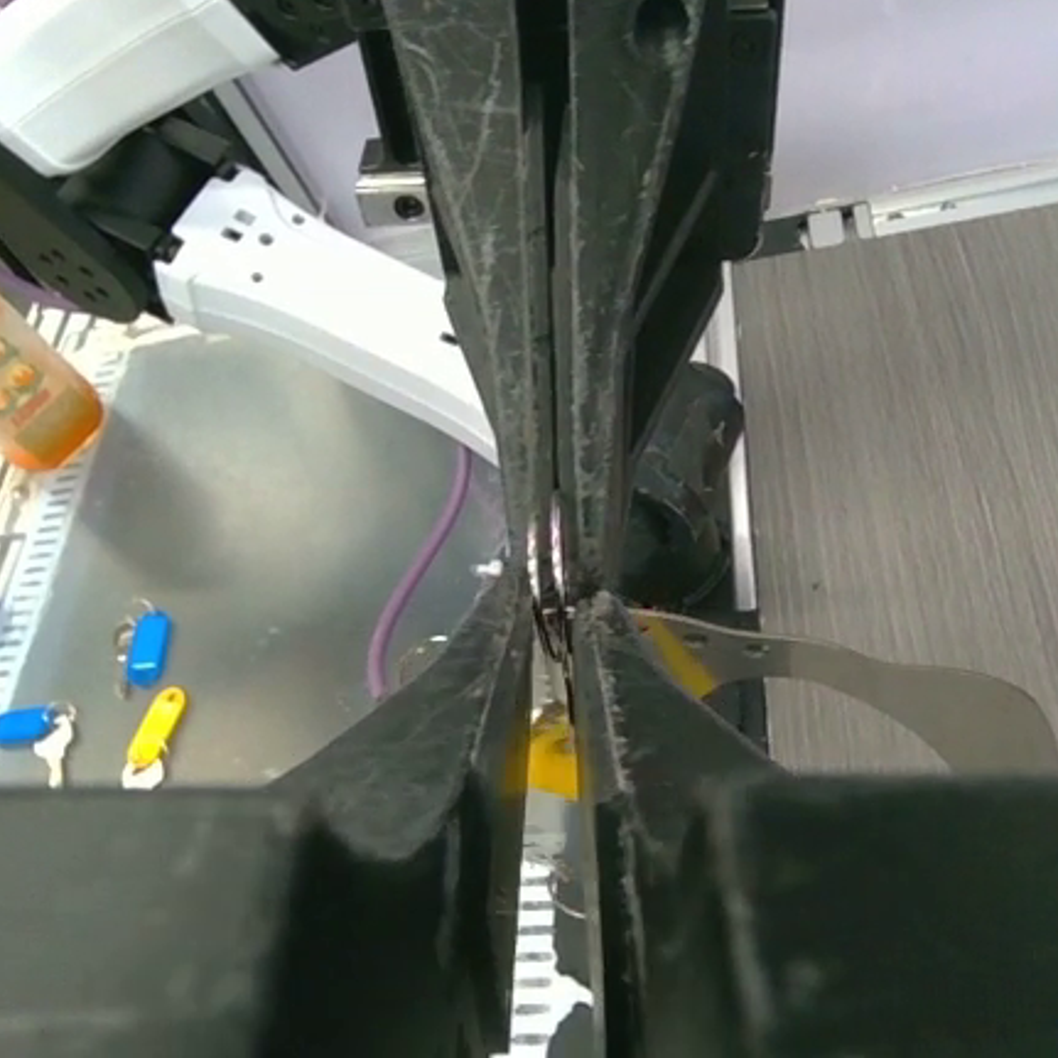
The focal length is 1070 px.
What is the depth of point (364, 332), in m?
0.446
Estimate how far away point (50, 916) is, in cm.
3.2
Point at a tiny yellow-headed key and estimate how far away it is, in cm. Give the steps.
Pixel: (160, 720)
Edges: (135, 770), (179, 688)
Size in the image = sqrt((179 - 135)^2 + (770 - 688)^2) = 93 px
True size ≈ 5.0 cm
Depth = focal length * true size / size in the image = 1070 * 5.0 / 93 = 57.5 cm
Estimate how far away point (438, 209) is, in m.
0.152
